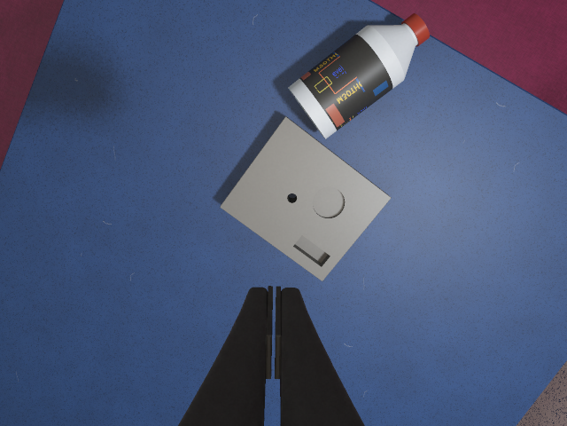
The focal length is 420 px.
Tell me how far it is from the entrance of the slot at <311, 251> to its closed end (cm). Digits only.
1.4

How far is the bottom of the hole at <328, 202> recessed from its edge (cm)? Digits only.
0.5

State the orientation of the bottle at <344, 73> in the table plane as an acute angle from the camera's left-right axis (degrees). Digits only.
37

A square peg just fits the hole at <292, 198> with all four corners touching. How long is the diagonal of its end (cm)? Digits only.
1.1

